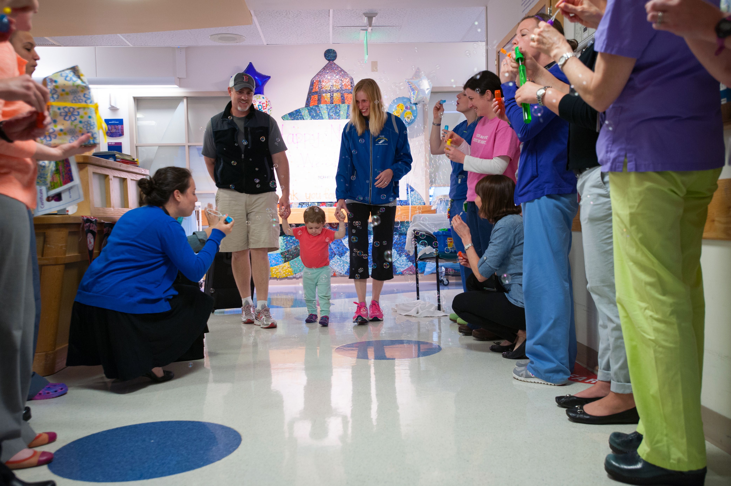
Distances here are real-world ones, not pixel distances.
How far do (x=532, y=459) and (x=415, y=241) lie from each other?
283cm

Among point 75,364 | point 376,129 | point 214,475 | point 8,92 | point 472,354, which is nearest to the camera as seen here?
point 8,92

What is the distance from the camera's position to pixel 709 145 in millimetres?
1156

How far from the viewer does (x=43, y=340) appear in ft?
7.72

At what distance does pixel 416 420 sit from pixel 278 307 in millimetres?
2972

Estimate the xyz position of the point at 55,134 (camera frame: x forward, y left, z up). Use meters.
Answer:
(1.60, 0.96, 0.33)

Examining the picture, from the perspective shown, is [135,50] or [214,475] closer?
[214,475]

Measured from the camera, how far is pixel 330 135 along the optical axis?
23.0 feet

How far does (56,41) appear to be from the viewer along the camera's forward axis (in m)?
6.00

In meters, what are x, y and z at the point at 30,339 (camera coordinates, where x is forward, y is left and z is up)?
(1.42, 0.91, -0.26)

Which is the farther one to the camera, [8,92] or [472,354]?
[472,354]

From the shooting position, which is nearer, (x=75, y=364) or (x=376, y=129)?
(x=75, y=364)

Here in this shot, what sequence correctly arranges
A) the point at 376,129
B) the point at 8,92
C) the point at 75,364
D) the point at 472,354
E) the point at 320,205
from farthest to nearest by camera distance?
1. the point at 320,205
2. the point at 376,129
3. the point at 472,354
4. the point at 75,364
5. the point at 8,92

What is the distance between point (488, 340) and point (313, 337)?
3.44 ft

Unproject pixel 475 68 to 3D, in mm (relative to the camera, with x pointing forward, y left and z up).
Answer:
(7094, -1499, 2388)

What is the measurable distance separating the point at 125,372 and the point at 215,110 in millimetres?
5957

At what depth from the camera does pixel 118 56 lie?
7.07 meters

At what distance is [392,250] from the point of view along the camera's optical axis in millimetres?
3645

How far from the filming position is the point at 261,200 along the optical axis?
355 cm

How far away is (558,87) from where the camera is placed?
70.1 inches

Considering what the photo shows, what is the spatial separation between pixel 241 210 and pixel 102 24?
8.57 feet

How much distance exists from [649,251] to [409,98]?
5.78m

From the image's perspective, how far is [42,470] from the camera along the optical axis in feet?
4.63
